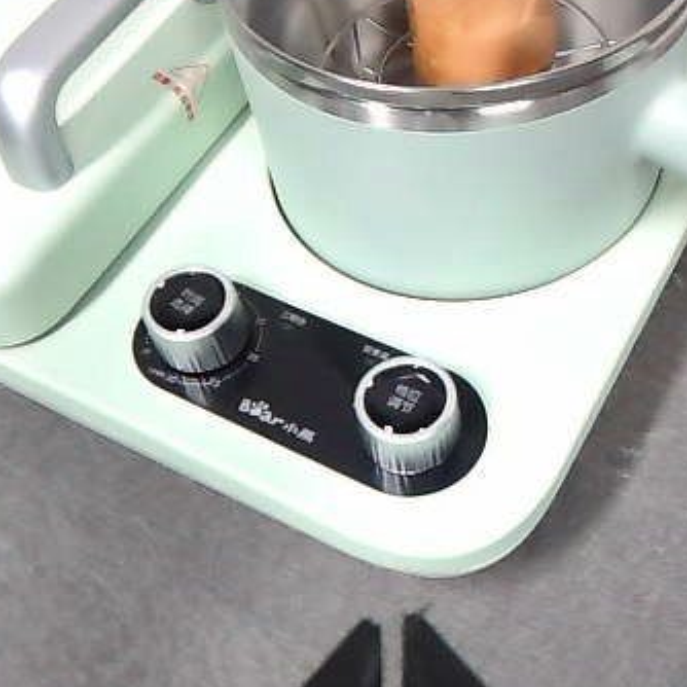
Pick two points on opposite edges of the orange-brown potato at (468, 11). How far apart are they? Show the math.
Physical size ~ 4.8 cm
Opposite edges: (408, 11), (556, 11)
Size in pixels = 556 - 408 = 148 px
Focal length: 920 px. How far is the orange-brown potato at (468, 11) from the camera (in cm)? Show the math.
Depth = focal length * physical size / size in pixels = 920 * 4.8 / 148 = 29.8 cm
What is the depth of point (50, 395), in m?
0.34
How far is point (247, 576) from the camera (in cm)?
34.8
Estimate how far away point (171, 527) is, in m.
0.36
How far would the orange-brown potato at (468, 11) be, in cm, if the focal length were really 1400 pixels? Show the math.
Depth = focal length * physical size / size in pixels = 1400 * 4.8 / 148 = 45.4 cm
